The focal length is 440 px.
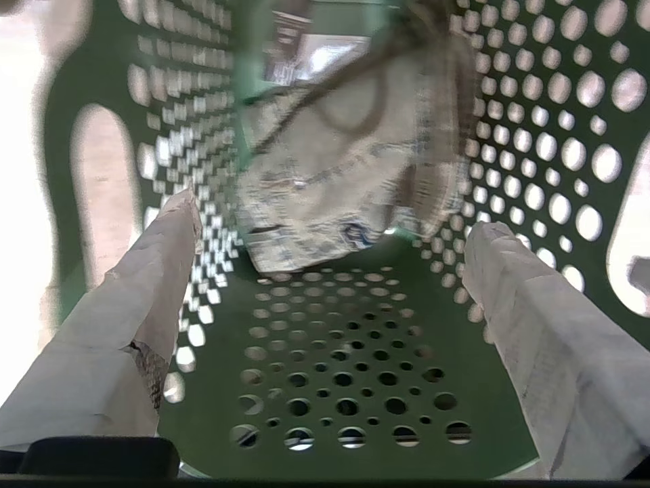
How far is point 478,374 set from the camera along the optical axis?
37.0 cm

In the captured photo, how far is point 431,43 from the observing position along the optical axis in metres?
0.353

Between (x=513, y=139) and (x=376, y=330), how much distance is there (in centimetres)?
20.8

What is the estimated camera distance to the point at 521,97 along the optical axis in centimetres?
31.8

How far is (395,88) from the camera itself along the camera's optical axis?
373 mm

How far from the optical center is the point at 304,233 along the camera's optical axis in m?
0.468

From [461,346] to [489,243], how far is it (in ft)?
0.974

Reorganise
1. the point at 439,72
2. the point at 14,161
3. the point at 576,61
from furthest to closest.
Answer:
the point at 14,161 → the point at 439,72 → the point at 576,61

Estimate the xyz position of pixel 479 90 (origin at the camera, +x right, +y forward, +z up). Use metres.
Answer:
(0.121, 0.359, 0.122)

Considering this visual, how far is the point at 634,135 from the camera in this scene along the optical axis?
24.1cm

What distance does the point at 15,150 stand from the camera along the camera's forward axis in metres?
0.521

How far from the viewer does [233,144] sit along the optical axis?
427 millimetres

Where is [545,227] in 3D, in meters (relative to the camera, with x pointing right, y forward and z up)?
(0.148, 0.306, 0.011)

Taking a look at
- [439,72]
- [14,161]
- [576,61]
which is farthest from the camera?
[14,161]

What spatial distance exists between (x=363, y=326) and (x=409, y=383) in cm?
7.9

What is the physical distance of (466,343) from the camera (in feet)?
1.311

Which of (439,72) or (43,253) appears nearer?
(439,72)

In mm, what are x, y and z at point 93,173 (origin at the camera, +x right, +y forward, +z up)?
(-288, 525, 88)

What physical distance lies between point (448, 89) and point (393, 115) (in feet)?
0.154

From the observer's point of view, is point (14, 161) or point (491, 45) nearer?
point (491, 45)

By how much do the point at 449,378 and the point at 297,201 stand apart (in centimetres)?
21.7

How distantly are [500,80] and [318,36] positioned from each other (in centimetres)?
17.2

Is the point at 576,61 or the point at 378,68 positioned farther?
the point at 378,68
